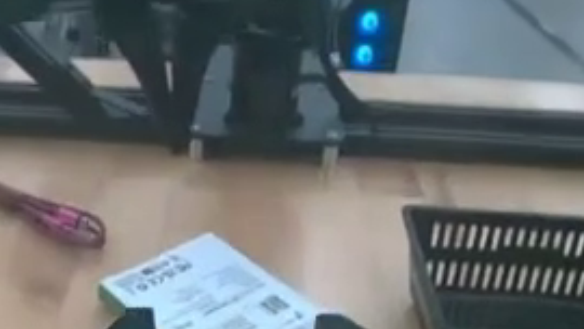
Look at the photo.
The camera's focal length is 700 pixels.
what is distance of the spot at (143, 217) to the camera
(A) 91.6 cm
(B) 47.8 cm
(B)

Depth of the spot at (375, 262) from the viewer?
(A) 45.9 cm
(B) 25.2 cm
(A)

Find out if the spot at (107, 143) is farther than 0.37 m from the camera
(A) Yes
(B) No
(A)

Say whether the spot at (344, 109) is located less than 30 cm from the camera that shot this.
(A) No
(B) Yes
(A)

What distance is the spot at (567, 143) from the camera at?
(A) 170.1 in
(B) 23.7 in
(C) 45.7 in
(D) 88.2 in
(B)

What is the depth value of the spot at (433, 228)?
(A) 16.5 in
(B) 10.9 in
(A)

